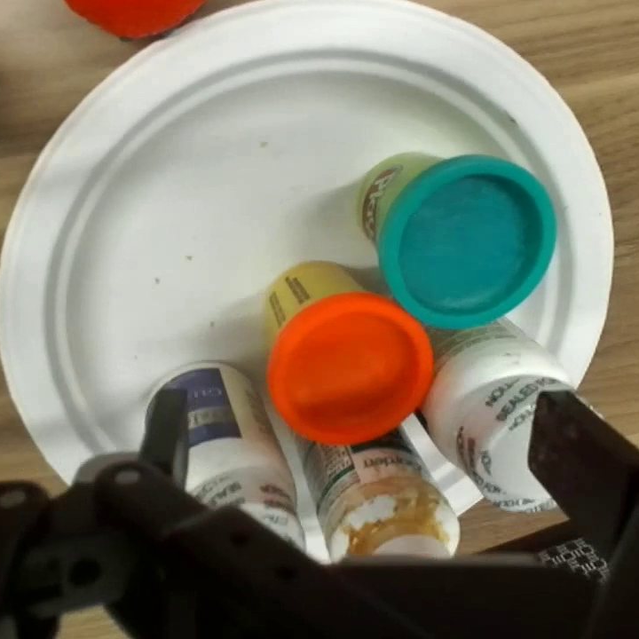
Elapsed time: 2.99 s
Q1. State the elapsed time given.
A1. The elapsed time is 2.99 s.

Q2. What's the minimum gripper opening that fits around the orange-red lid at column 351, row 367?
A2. Roughly 5 cm.

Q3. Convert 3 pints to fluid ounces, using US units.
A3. 48 US fluid ounces

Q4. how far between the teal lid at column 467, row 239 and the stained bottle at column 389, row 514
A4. Roughly 8 cm in a straight line.

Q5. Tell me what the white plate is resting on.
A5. The white plate is resting on a wood-grain surface.

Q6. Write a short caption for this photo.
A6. Tubs and bottles on a plate

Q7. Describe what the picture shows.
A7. A black gripper reaches over a white plate holding two lidded tubs, one teal and one orange, and some white-capped bottles.

